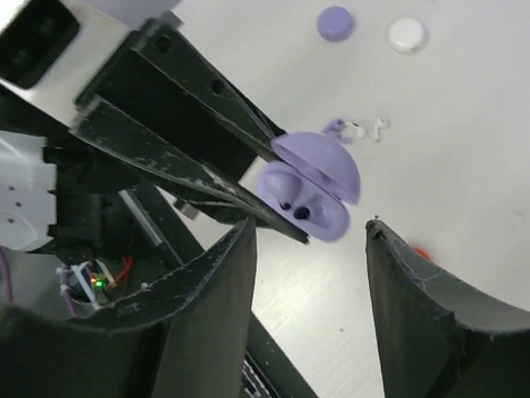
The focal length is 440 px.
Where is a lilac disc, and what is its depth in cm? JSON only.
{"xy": [335, 22], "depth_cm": 59.8}
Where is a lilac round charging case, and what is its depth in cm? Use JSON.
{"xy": [308, 186], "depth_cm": 19.6}
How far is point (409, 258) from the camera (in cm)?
10.6
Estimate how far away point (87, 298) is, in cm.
59.0
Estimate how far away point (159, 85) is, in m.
0.222
